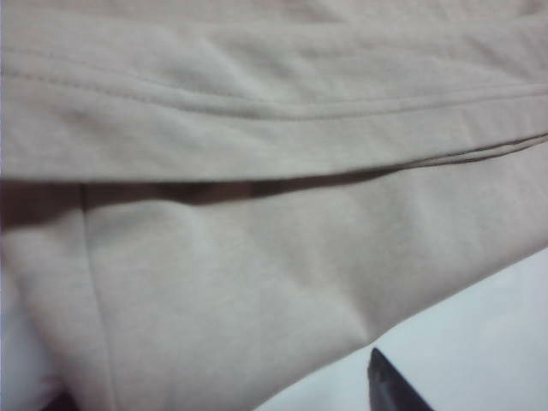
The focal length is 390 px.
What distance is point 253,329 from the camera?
0.117m

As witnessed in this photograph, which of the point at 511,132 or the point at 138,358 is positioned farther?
the point at 511,132

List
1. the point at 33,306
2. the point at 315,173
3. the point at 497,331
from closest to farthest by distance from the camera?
1. the point at 33,306
2. the point at 315,173
3. the point at 497,331

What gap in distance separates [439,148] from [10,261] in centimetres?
15.2

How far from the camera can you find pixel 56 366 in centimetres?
9.5

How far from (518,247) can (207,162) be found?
0.485 feet

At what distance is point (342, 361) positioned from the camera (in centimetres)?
13.5

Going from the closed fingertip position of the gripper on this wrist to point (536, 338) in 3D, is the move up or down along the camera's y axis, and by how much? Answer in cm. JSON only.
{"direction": "down", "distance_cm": 2.5}

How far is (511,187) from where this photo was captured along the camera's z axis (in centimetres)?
18.2

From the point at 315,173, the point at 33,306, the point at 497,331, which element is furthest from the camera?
the point at 497,331

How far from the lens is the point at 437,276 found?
153 mm

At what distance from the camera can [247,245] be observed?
125 millimetres

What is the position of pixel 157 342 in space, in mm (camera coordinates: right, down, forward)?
(-33, 36, 102)

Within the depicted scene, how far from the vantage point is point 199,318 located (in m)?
0.110

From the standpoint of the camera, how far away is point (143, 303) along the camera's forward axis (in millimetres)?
104

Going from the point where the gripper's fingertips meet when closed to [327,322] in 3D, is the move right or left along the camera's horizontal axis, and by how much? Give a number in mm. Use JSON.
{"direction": "right", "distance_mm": 25}

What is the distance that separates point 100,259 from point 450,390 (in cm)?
14.1

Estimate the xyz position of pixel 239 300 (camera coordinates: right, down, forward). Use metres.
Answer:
(-0.013, 0.028, 0.118)

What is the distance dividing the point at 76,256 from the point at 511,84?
0.655ft

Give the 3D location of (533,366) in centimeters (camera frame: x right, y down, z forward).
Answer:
(11.8, 7.5, 18.2)

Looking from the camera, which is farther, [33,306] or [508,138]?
[508,138]

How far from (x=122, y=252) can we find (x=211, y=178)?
0.109ft

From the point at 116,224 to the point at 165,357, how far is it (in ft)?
0.124

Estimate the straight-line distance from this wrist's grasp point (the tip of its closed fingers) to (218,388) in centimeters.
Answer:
2.0

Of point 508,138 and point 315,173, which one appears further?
point 508,138

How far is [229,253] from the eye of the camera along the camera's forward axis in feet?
0.395

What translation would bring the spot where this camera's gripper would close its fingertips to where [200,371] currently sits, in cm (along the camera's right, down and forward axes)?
(-1.3, 0.7, 1.1)
